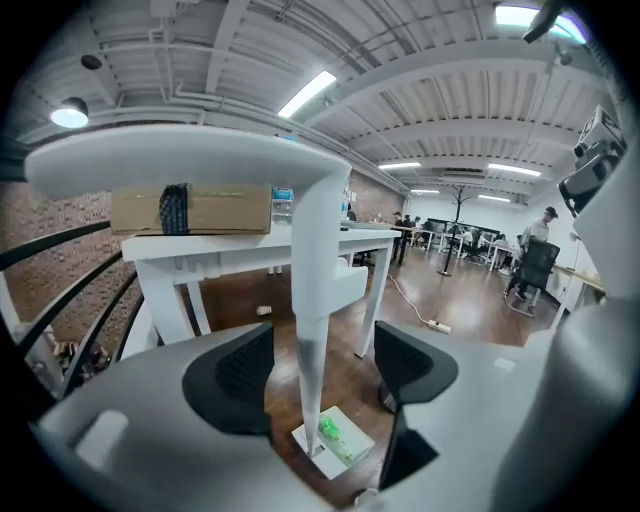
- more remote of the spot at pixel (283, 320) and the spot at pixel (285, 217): The spot at pixel (283, 320).
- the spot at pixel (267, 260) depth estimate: 26.0 centimeters.
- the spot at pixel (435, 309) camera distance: 131.5 centimeters.
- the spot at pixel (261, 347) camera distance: 6.8 centimeters.
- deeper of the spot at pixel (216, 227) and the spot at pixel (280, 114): The spot at pixel (280, 114).
